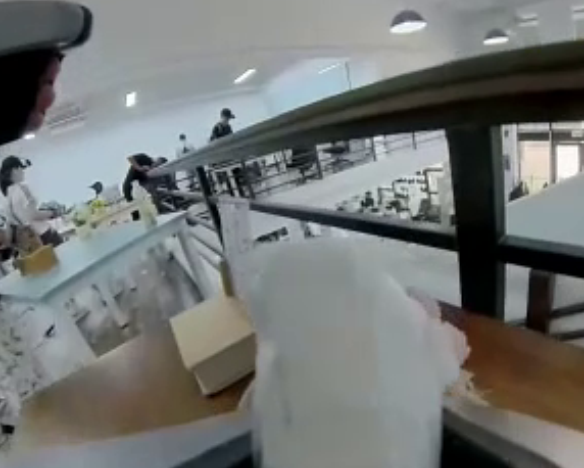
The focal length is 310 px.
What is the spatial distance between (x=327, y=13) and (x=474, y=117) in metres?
5.182

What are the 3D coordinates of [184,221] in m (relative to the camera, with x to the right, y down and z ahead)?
(-0.535, -0.060, 1.573)

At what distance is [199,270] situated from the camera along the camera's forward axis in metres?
1.651

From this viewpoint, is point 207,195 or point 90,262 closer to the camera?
point 90,262

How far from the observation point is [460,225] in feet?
1.218

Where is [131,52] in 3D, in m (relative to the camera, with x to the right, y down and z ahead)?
(-2.238, -2.356, 3.783)

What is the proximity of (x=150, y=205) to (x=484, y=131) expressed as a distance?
1.513 m

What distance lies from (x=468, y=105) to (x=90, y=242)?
1.822 meters

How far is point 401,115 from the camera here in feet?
1.216

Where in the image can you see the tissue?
(335, 379)

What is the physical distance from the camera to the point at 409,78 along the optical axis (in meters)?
0.333

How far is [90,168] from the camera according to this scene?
6393 millimetres

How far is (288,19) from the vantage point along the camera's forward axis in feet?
13.663

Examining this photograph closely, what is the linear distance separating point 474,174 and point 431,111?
9.5 cm

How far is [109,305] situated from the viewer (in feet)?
7.227

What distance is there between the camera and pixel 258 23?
13.375 feet
